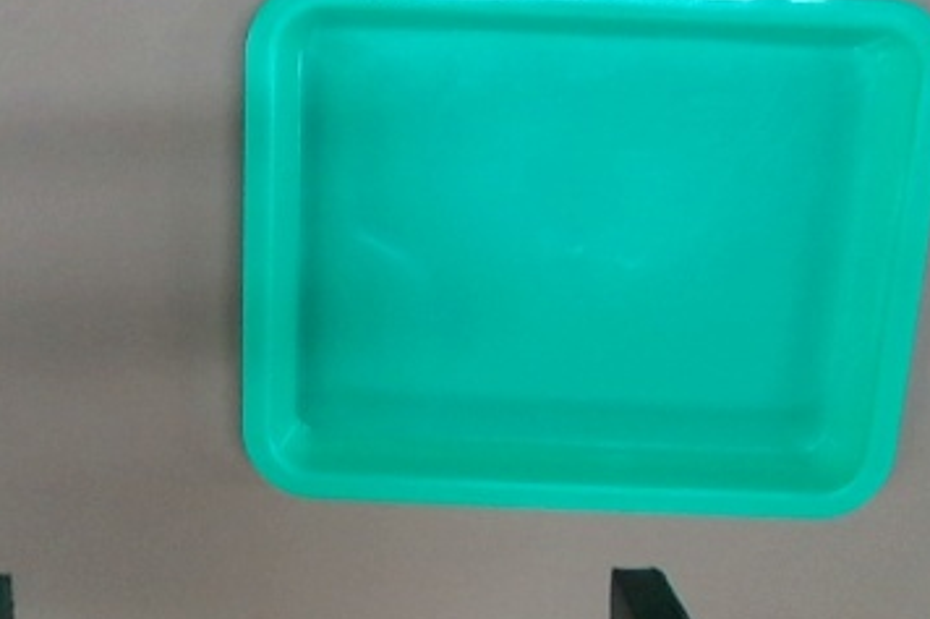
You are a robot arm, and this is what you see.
- If the end effector should aim straight at the green tray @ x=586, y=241, what in-plane move is needed?
Options: left 120 mm / up 8 mm | right 120 mm / up 8 mm
- right 120 mm / up 8 mm
- how far forward along the approach axis is the green tray relative to the finger tips
Options: 250 mm | 356 mm
- 356 mm
